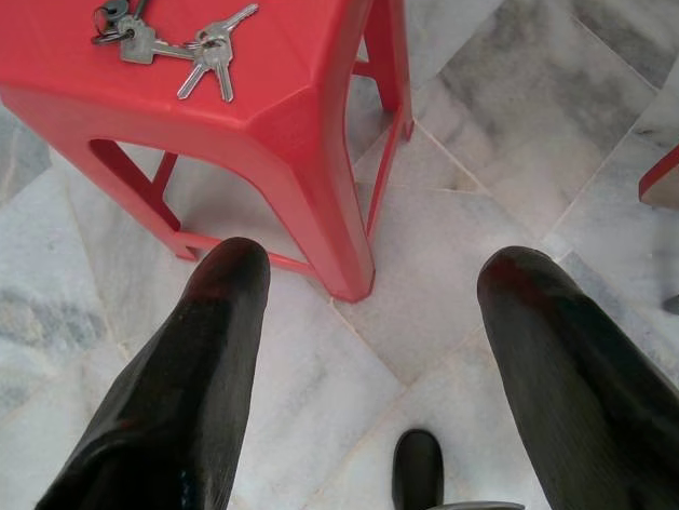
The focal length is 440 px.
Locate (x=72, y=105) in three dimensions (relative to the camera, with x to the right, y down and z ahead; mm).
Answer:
(-184, -103, 300)

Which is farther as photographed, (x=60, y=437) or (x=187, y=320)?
(x=60, y=437)

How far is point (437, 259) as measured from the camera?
677mm

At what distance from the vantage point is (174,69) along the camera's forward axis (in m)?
0.28

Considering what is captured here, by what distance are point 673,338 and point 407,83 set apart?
1.726 feet

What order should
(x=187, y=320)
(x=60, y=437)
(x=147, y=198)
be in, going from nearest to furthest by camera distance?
(x=187, y=320) < (x=147, y=198) < (x=60, y=437)

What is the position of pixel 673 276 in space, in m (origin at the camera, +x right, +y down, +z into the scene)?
(0.493, 0.031, 0.640)

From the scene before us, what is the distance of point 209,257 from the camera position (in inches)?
3.75

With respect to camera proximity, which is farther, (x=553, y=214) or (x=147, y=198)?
(x=553, y=214)

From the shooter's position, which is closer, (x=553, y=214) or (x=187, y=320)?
(x=187, y=320)

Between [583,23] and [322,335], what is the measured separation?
70.2cm

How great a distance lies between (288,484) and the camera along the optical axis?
24.37 inches

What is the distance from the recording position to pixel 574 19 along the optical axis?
0.76 m

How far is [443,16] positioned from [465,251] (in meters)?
0.44

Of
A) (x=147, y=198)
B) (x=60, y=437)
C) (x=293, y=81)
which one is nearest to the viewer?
(x=293, y=81)

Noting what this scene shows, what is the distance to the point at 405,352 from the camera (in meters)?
0.65

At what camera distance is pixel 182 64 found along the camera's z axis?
27.8 centimetres

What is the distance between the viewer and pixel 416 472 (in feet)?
1.89

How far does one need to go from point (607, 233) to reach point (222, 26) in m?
0.63

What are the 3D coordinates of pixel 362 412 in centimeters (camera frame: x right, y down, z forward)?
(3.2, 22.8, 63.3)

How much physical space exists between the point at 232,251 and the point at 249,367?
0.083 ft

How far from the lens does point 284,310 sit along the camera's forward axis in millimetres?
678

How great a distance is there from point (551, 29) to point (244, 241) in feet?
2.83
